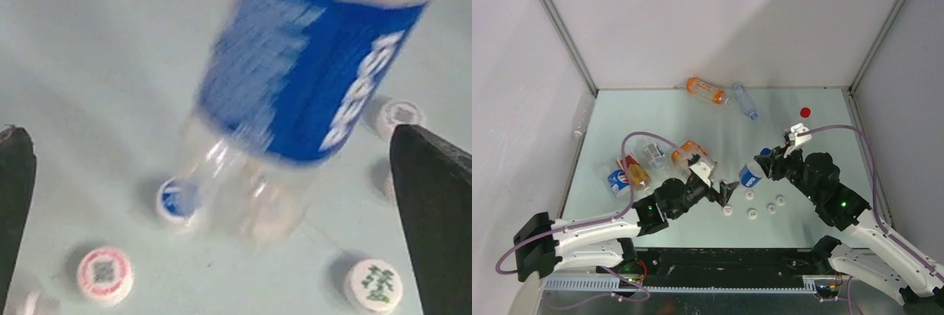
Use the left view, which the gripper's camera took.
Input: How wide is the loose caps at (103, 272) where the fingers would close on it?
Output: approximately 1.3 inches
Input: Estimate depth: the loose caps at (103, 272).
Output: approximately 13.1 inches
